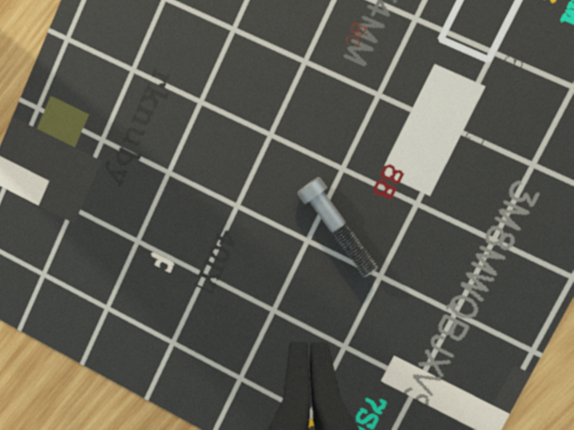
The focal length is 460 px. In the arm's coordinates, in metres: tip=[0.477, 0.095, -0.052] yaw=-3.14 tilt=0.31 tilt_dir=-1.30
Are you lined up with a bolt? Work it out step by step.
Bolt: at (336, 224)
Going straight down, the gripper lands at: (311, 325)
Offset right in the image ≈ 0.010 m
Offset up in the image ≈ 0.047 m
Image right, in the arm's axes = (cos(yaw), sin(yaw)) = (cos(-3.14), sin(-3.14)) = (-1.000, -0.002)
Image up, in the arm's axes = (-sin(yaw), cos(yaw)) = (0.002, -1.000)
Move = offset right × image right + offset up × image up = 0.010 × (-1.000, -0.002) + 0.047 × (0.002, -1.000) = (-0.010, -0.047) m
New position = tip + move = (0.477, 0.095) + (-0.010, -0.047) = (0.467, 0.048) m
Length of the move = √((-0.010)² + (-0.047)²) = 0.048 m
Lined up (within 0.02 m)? 0.048 ≥ 0.02, so no
